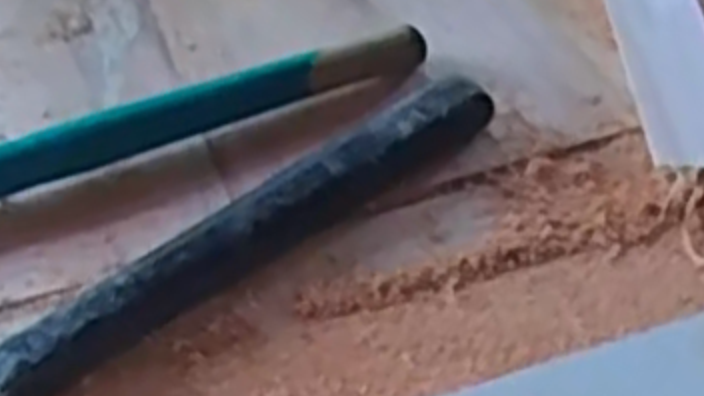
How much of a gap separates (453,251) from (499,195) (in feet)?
0.14

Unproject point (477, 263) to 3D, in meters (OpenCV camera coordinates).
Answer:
(0.056, 0.029, 0.558)

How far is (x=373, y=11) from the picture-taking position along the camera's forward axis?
2.306 ft

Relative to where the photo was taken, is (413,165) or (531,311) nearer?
(531,311)

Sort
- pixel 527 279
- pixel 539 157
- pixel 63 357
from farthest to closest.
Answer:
1. pixel 539 157
2. pixel 527 279
3. pixel 63 357

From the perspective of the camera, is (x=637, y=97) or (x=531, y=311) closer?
(x=531, y=311)

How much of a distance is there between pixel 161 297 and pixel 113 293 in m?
0.02

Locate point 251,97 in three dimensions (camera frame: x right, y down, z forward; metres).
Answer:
(-0.052, -0.052, 0.629)

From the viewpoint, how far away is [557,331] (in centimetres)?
53.1

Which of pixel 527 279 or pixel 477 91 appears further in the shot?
pixel 477 91

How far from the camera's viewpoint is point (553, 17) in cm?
69.4

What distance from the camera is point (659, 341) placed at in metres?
0.51

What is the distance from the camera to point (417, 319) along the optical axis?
0.54 m

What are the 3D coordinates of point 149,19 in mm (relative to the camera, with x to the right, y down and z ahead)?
(-117, -103, 702)

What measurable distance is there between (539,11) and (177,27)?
0.672ft

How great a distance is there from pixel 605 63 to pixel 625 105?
0.112ft

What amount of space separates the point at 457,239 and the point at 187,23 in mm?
226

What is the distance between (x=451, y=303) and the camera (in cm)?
54.3

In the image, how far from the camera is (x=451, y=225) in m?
0.58

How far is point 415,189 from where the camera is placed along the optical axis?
0.60 m

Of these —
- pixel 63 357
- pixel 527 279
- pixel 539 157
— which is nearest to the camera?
pixel 63 357

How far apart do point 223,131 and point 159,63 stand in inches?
3.12

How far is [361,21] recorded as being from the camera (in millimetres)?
698
